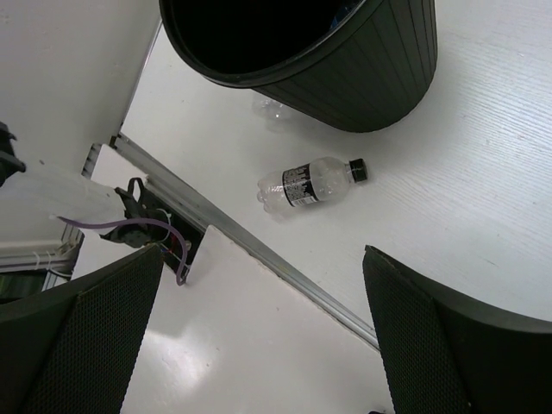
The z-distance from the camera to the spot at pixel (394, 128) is 46 cm.
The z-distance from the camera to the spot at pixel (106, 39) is 73 cm.
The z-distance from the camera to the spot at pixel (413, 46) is 31 cm.
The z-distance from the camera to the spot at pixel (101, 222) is 52 cm.
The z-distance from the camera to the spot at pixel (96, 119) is 81 cm.
